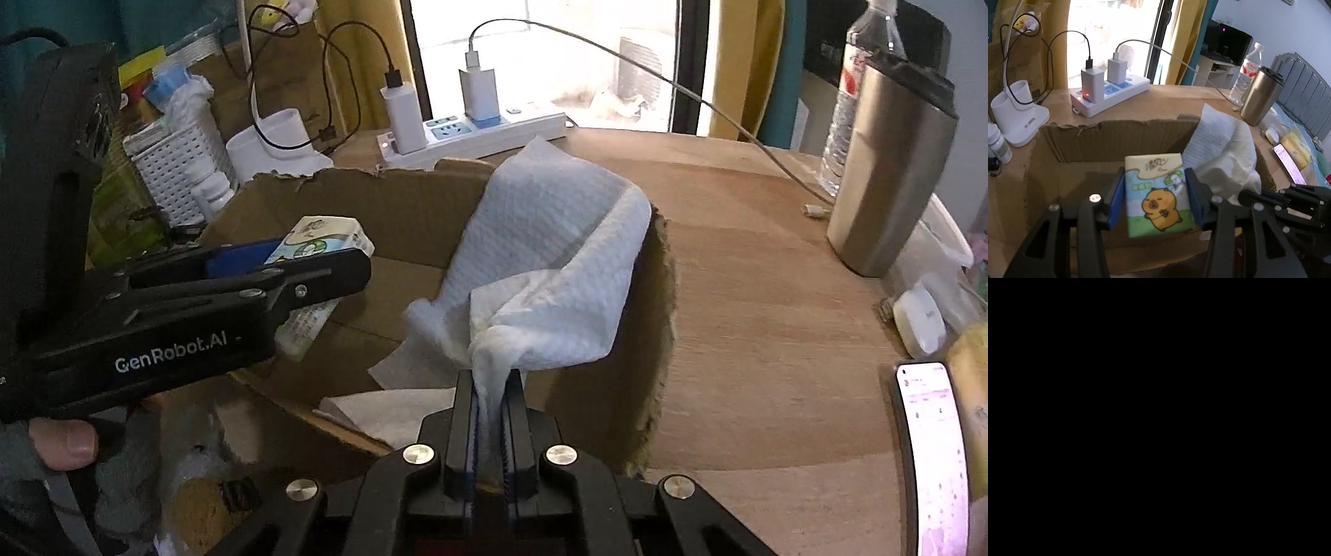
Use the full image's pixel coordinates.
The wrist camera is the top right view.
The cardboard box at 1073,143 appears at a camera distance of 14 cm.
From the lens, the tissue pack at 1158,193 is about 10 cm away.
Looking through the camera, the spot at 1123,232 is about 13 cm away.
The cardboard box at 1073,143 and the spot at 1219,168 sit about 16 cm from each other.
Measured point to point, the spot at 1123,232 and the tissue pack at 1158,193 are 8 cm apart.
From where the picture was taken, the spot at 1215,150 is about 17 cm away.
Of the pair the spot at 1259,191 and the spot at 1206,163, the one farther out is the spot at 1206,163.
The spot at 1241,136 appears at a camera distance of 17 cm.
